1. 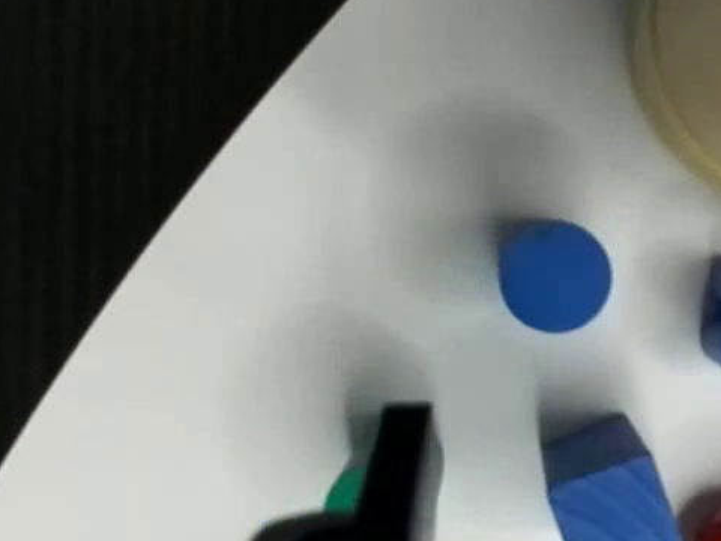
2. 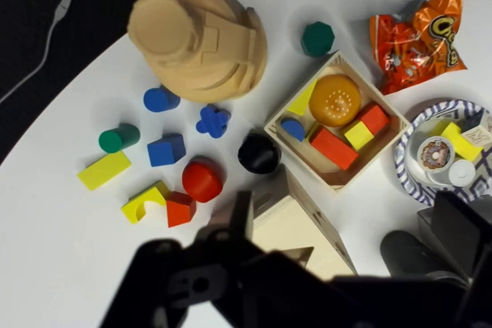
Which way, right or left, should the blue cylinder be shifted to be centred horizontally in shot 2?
right

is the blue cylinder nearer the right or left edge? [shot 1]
right

